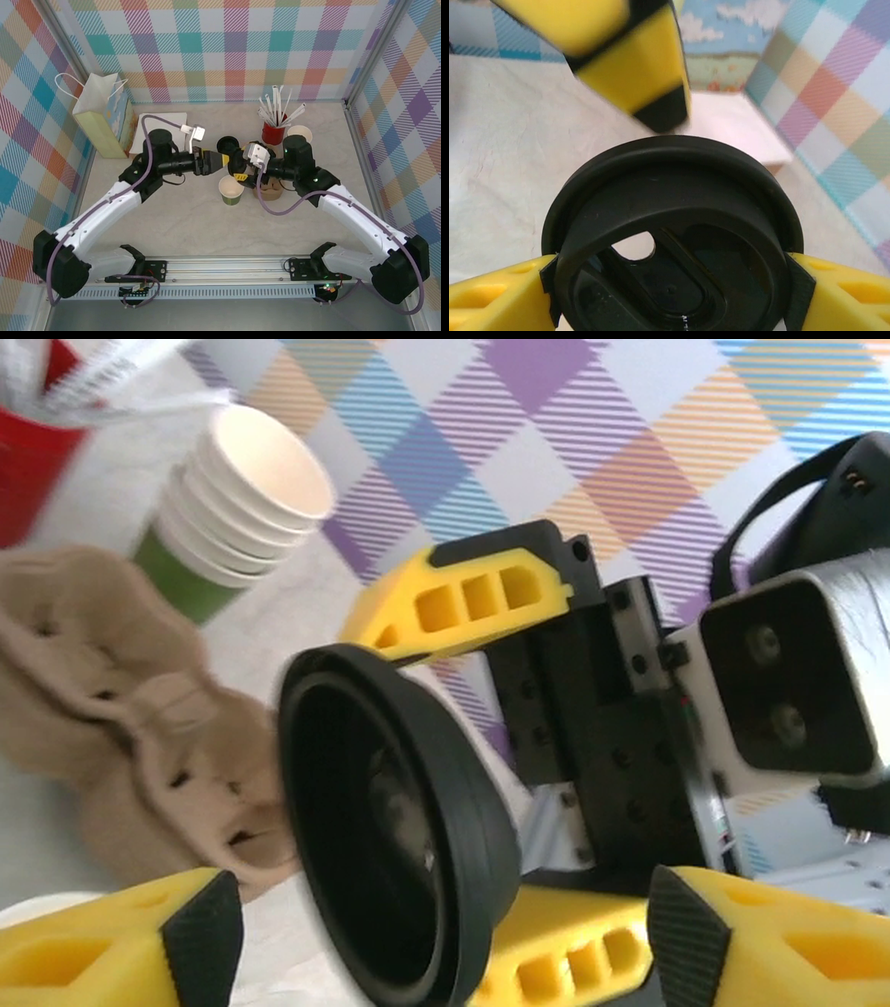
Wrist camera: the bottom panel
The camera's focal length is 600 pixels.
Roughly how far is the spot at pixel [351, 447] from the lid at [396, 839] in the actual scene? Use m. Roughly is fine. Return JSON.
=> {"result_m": 0.68}
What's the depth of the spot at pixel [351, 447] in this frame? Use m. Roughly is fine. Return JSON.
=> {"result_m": 0.73}
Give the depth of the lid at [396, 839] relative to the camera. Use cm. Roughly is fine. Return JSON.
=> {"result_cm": 14}
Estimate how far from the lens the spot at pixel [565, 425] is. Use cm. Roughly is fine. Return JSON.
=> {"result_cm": 65}
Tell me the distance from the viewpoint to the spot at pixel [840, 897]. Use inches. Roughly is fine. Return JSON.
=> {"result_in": 16}
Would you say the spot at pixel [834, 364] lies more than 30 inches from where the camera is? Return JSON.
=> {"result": false}
